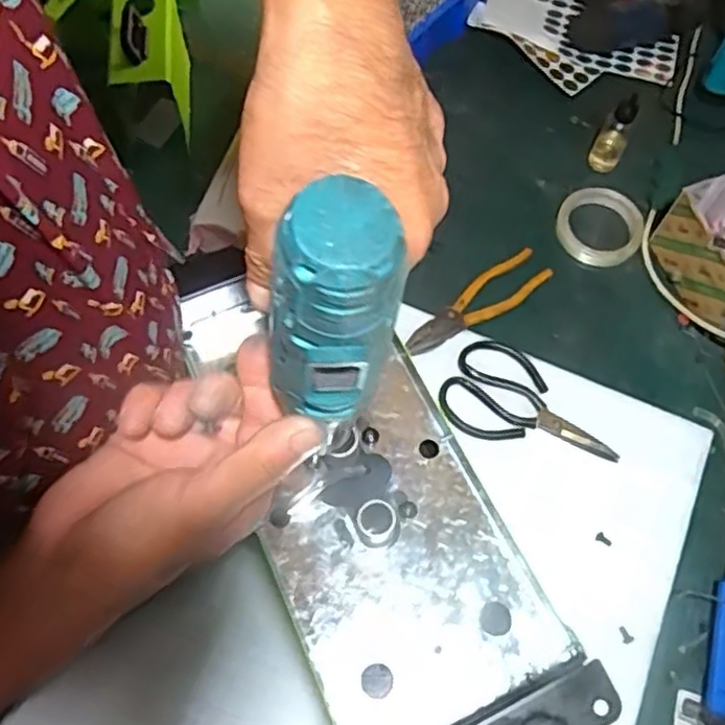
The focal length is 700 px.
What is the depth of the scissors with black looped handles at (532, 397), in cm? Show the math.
Edge pixels: (450, 378), (617, 461)
True size ~ 19.5 cm
Size in pixels = sqrt((617 - 450)**2 + (461 - 378)**2) = 186 px
Distance from the camera = focal length * true size / size in pixels = 700 * 19.5 / 186 = 73.4 cm
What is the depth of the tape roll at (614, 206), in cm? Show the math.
Edge pixels: (555, 227), (644, 227)
True size ~ 10.5 cm
Size in pixels = 644 - 555 = 89 px
Distance from the camera = focal length * true size / size in pixels = 700 * 10.5 / 89 = 82.6 cm
